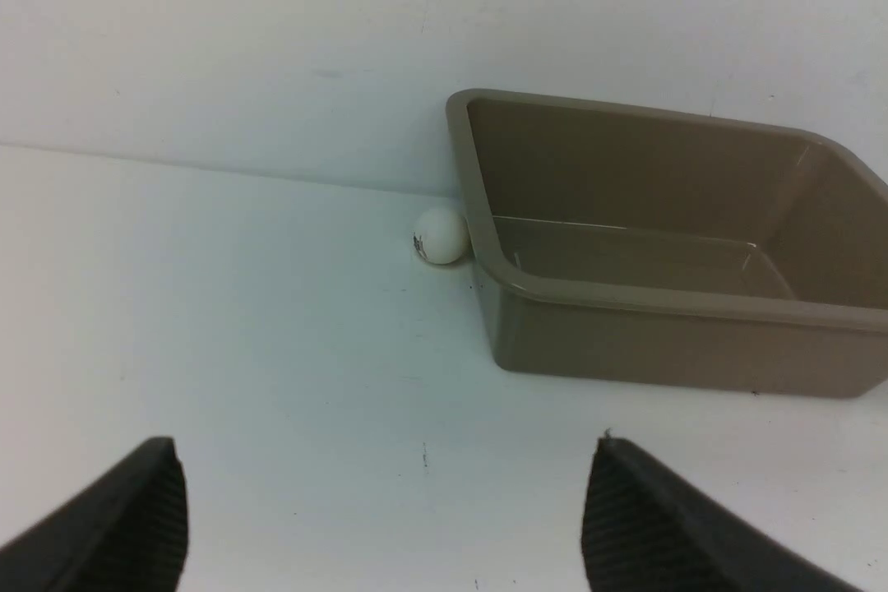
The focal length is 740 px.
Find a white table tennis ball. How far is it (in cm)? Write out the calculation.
Pixel: (441, 231)
Endpoints: (441, 207), (441, 264)
Apparent size = 264 − 207 = 57 px
Physical size ≈ 3.9 cm
Depth = focal length × physical size ÷ apparent size = 740 × 3.9 ÷ 57 = 50.6 cm
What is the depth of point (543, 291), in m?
0.37
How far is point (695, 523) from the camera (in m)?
0.09
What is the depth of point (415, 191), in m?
0.60
